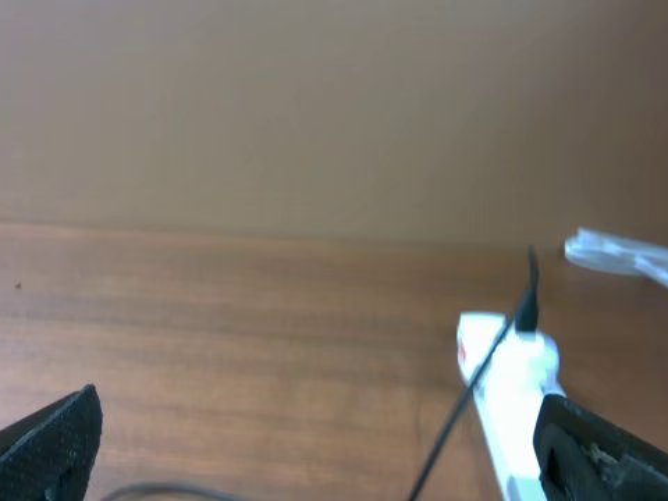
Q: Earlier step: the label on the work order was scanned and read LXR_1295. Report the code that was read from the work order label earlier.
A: The code read from the work order label was LXR_1295.
Q: What's the additional depth of the point at column 557, row 298 compared with the spot at column 510, row 390? Roughly is fine.
A: ~0.19 m
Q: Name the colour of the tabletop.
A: Brown
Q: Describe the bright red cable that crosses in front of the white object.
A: The cable crossing in front of the white object is black, not red.
Q: Distance of the point at column 429, row 227 from the lens? Roughly is fine.
A: ~0.62 m
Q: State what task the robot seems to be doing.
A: Possibly plugging in or unplugging a cable
